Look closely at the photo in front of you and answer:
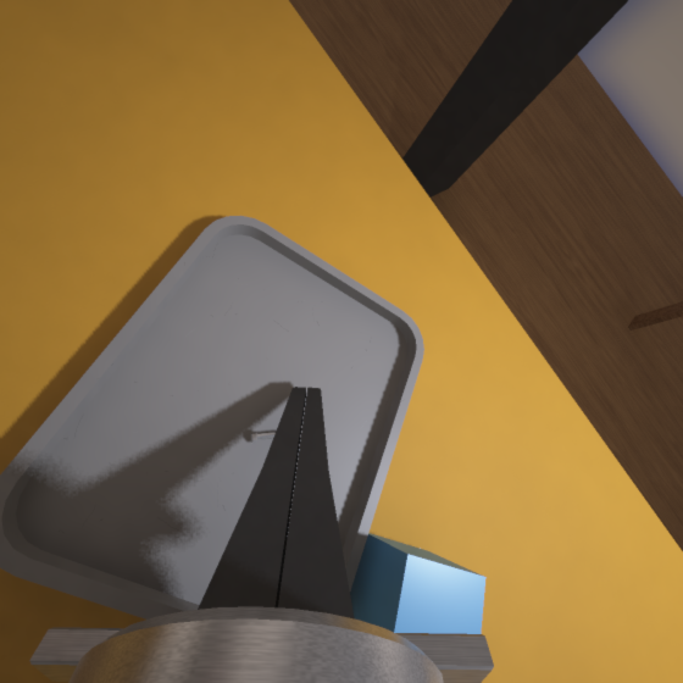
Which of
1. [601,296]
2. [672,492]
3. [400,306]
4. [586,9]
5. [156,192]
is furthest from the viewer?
[601,296]

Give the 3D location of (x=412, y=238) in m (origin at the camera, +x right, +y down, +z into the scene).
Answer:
(0.051, -0.074, 0.231)

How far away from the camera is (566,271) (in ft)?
6.370

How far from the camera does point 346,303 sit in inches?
7.47

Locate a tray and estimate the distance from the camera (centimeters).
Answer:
(189, 416), 14.1 centimeters

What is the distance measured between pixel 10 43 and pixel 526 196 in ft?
7.851

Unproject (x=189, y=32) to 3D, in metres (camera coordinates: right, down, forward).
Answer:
(-0.098, -0.199, 0.208)

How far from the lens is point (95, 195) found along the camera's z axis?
156mm

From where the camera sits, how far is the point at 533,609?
182 millimetres

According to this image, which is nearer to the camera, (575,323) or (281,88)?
(281,88)

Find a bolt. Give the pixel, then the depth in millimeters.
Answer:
(261, 436), 147 millimeters

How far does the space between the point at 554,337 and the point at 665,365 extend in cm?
102.0

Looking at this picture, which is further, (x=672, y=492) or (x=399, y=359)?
(x=672, y=492)

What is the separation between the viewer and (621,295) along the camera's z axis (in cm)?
210.6

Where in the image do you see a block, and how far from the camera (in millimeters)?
(415,590), 121 millimeters

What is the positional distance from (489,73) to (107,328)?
1.347m

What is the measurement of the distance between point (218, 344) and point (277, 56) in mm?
220

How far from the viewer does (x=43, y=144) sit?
0.154m

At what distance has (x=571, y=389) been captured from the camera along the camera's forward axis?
1.641 m

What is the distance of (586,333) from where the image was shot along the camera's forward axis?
1832 millimetres
